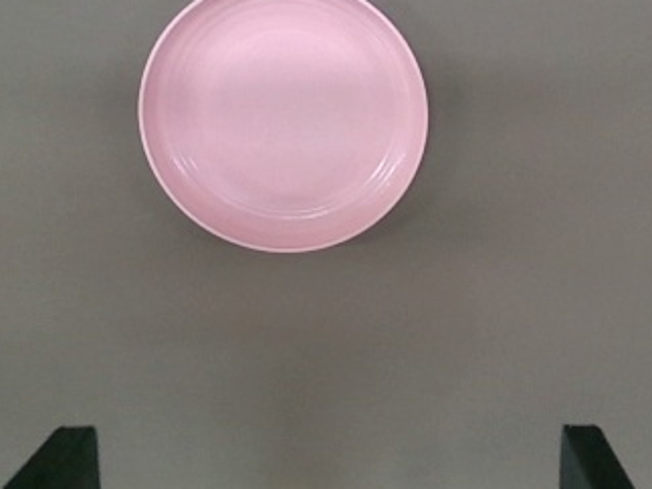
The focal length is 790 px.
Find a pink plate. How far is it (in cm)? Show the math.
Location: (283, 108)
Edge pixels: (140, 113), (426, 113)
Size in the image = 426 − 140 = 286 px
Actual size ≈ 19.8 cm
Depth = focal length × actual size ÷ size in the image = 790 × 19.8 ÷ 286 = 54.7 cm
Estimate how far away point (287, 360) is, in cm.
62.6
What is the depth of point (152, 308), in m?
0.608
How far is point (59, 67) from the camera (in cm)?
55.0
